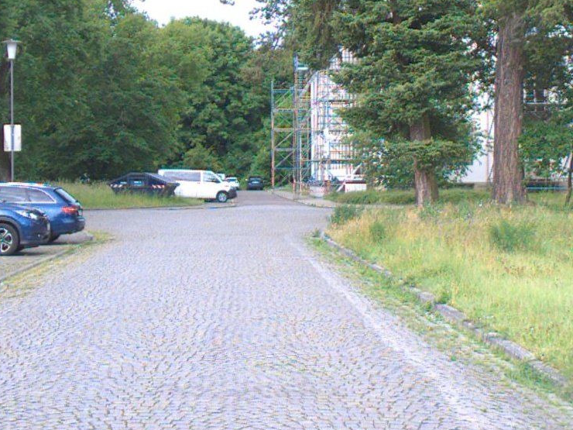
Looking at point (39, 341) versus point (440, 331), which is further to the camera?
point (440, 331)

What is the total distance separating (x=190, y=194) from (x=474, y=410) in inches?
2807

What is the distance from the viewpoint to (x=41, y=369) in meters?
10.3

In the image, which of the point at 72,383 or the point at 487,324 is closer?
the point at 72,383

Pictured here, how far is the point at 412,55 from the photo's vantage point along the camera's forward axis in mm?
37453

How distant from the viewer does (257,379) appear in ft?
32.3

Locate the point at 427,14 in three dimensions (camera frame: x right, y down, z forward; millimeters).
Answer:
(4296, -5811, 37999)

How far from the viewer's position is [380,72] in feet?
123

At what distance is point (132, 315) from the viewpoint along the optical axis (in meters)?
14.2

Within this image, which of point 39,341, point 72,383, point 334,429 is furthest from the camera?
point 39,341

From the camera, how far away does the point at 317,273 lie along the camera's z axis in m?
21.5

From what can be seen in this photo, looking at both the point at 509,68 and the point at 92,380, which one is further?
the point at 509,68

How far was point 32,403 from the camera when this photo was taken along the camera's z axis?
861 centimetres

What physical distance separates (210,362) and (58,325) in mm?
3236

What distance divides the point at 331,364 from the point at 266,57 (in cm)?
3180

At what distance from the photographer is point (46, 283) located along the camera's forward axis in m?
19.4

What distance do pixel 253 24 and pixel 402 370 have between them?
107 ft

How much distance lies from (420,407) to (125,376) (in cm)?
252

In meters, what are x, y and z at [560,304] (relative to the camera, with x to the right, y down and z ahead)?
(2.74, 0.84, 12.61)

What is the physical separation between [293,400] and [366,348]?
295 centimetres

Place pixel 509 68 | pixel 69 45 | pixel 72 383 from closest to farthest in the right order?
pixel 72 383 → pixel 509 68 → pixel 69 45

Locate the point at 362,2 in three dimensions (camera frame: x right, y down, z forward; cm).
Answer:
(239, -632, 3900)

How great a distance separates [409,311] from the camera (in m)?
15.6
